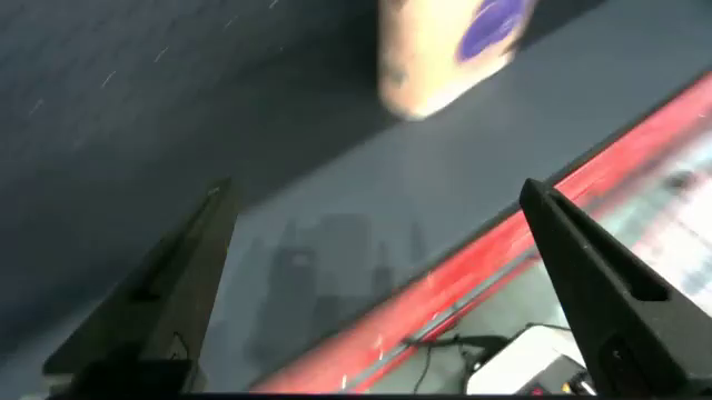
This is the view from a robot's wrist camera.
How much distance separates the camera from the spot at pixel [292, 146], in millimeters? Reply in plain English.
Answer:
The estimated depth of the spot at pixel [292, 146] from the camera is 377 millimeters.
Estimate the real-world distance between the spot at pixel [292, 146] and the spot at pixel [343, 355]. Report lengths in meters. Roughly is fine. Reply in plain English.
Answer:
The distance of the spot at pixel [292, 146] from the spot at pixel [343, 355] is about 0.21 meters.
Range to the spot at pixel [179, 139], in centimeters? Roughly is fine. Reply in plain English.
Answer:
The depth of the spot at pixel [179, 139] is 39 centimeters.
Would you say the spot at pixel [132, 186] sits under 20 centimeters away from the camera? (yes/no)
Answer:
no
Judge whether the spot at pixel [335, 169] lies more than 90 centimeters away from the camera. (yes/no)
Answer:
no
